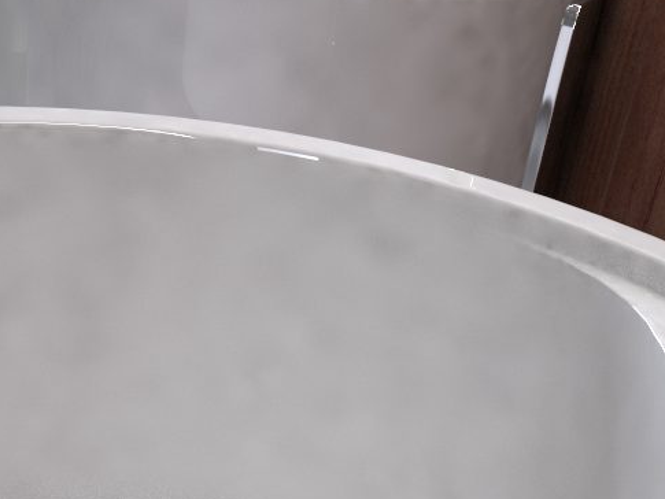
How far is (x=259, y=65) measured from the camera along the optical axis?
2.04 ft

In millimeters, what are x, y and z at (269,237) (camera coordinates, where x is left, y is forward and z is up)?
(21, 406, 4)

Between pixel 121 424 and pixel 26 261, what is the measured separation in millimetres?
74

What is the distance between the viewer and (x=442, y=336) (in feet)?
1.32

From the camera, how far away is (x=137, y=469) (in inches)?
17.6

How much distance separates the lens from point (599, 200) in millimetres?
711

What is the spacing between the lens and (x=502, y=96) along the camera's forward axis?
686 mm

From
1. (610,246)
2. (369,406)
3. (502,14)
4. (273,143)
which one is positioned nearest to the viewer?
(610,246)

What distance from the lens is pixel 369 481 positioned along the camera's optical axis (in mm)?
435

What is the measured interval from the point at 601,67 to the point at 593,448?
426 mm

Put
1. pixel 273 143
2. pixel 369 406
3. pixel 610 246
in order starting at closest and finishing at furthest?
pixel 610 246
pixel 273 143
pixel 369 406

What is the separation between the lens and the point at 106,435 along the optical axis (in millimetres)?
438

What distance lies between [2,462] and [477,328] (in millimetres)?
178

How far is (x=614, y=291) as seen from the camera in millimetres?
359

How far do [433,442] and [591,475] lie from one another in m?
0.07

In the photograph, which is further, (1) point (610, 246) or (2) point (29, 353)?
(2) point (29, 353)

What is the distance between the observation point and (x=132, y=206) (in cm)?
40

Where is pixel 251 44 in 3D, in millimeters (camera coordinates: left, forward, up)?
(41, 618, 103)

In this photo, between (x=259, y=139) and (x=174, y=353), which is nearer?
(x=259, y=139)

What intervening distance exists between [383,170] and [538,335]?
0.07 m

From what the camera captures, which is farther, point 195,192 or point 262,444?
point 262,444

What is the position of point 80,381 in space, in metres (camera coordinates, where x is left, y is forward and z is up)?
(0.09, 0.43, -0.05)

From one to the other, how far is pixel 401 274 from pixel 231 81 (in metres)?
0.25
